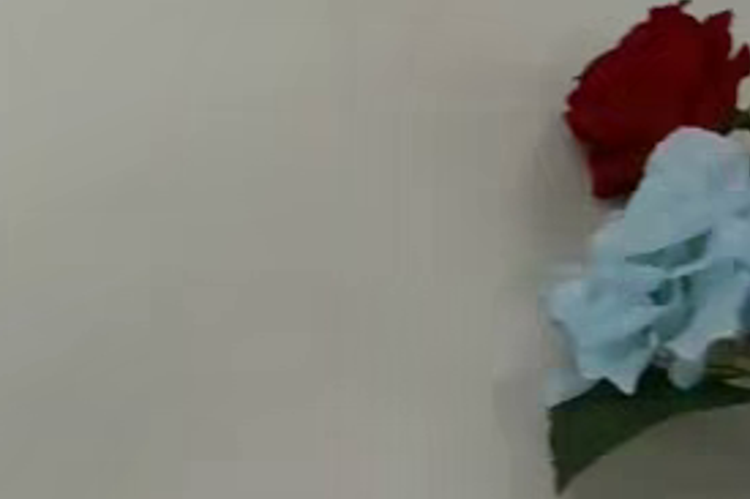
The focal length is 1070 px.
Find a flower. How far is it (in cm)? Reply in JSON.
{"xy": [702, 246], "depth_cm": 39.2}
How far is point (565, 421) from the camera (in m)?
0.41
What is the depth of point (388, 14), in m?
0.53
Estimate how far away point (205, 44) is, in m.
0.49
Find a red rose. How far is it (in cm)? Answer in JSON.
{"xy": [666, 72], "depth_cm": 46.8}
